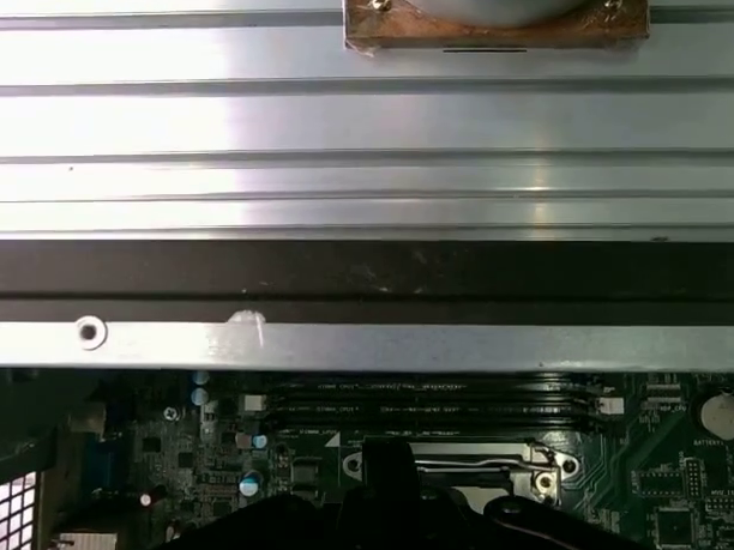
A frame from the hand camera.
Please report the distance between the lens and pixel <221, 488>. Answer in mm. It's about 208 millimeters away.
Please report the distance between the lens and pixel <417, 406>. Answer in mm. It's about 210 millimeters away.
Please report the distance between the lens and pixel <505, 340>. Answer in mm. It's about 67 millimeters away.
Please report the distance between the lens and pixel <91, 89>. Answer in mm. It's about 250 millimeters away.
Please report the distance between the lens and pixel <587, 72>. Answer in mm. It's about 251 millimeters away.
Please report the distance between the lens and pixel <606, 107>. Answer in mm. It's about 252 millimeters away.
